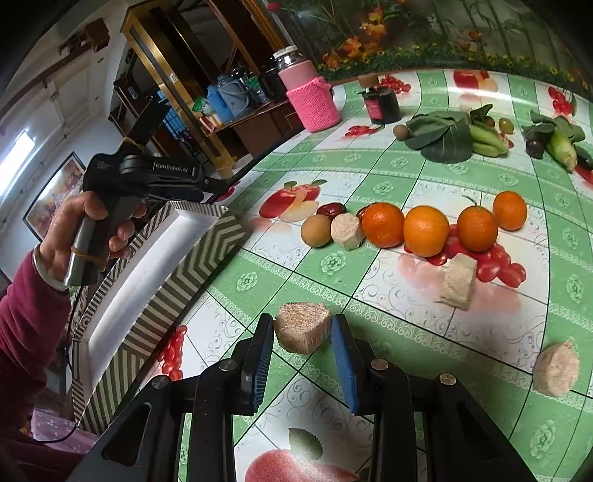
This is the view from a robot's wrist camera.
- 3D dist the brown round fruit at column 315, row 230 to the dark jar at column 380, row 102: 27.8 centimeters
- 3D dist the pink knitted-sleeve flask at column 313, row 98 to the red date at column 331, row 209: 29.7 centimeters
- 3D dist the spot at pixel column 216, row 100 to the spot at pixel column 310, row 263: 175.7 centimeters
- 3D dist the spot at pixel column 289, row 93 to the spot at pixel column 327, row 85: 7.5 centimeters
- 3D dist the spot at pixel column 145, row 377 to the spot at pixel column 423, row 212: 29.4 centimeters
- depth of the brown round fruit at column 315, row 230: 18.3 centimeters
